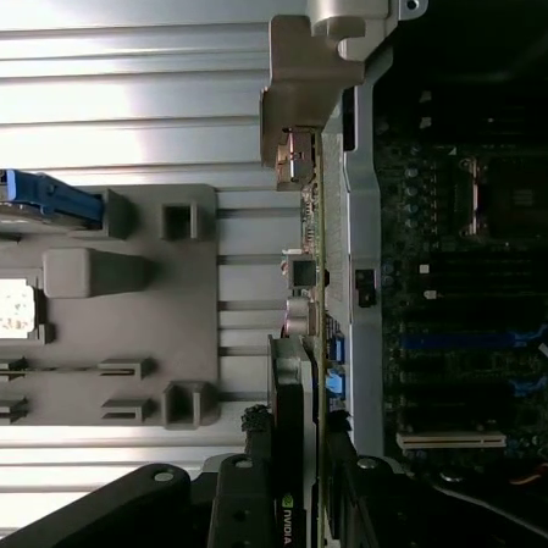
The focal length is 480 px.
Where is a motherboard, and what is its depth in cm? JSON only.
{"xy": [521, 219], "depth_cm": 39.0}
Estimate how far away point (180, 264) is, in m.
0.411
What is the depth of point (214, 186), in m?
0.414
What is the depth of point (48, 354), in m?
0.413
